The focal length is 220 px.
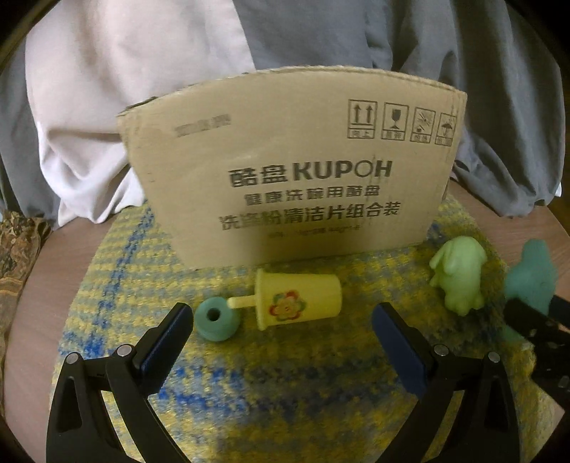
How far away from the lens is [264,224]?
0.520 ft

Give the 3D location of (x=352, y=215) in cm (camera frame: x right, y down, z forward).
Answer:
(5.2, -1.9, 15.5)

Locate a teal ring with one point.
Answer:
(216, 319)

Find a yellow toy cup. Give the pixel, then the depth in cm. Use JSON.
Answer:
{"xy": [298, 299], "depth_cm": 13.5}

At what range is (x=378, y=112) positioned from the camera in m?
0.099

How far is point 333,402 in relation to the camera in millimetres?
110

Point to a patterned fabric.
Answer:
(14,249)

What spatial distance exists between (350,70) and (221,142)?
0.266 ft

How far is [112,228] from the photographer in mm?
271

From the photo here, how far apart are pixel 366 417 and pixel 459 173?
0.373 m

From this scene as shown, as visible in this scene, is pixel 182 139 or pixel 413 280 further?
pixel 413 280

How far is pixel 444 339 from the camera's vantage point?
12.3 cm

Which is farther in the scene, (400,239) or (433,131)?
(400,239)

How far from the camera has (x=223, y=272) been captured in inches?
7.62

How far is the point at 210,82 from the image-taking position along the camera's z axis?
8.6 centimetres

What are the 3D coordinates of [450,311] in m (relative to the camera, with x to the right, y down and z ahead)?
(0.142, 0.059, 0.137)

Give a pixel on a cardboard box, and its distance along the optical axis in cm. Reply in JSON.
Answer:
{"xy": [292, 167], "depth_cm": 12.6}

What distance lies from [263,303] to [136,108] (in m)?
0.142

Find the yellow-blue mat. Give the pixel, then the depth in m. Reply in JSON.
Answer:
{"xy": [227, 371], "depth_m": 0.131}

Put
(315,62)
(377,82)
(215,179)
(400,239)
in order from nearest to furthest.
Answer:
(377,82), (215,179), (400,239), (315,62)

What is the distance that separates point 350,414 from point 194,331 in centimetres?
13.1

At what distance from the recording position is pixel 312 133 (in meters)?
0.110
